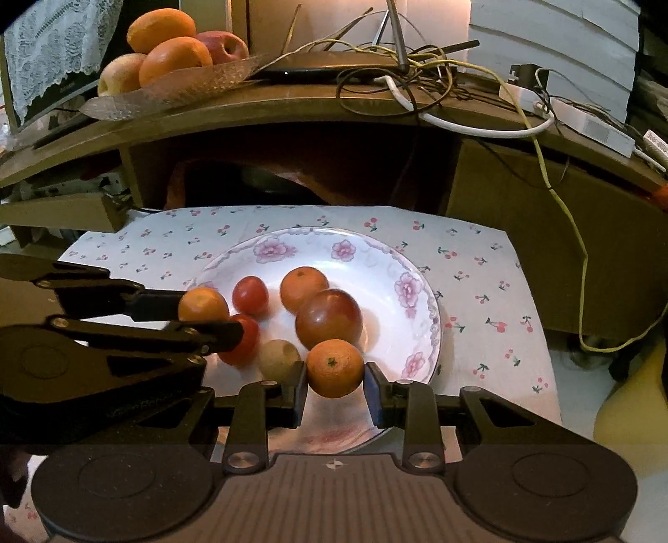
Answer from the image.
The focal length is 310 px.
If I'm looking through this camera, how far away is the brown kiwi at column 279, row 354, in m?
About 0.175 metres.
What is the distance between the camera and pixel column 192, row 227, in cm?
32.1 centimetres or so.
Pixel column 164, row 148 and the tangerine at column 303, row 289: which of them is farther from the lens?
Pixel column 164, row 148, by depth.
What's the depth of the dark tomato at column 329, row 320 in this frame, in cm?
Approximately 17.7 centimetres.
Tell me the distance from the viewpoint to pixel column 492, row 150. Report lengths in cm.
The depth is 24.5 centimetres.
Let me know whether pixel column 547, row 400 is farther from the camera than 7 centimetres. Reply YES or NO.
YES
